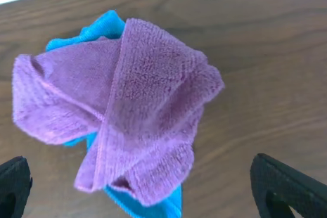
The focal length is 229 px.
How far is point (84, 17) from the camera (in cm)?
27.6
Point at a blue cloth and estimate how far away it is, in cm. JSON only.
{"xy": [100, 28], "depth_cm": 21.2}
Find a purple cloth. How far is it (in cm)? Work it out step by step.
Position in the image: (123, 105)
Edges: (81, 190), (137, 19)
Apparent span = √((137 - 81)² + (190 - 19)²) = 180 px
Real span ≈ 15.1 cm
Distance from the camera = focal length · real span / apparent span = 229 · 15.1 / 180 = 19.2 cm
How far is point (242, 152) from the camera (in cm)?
22.4
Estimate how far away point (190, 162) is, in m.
0.210
